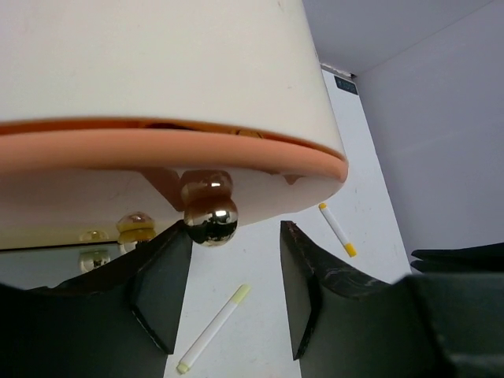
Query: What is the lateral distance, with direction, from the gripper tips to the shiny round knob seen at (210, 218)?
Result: left 0.3 inches
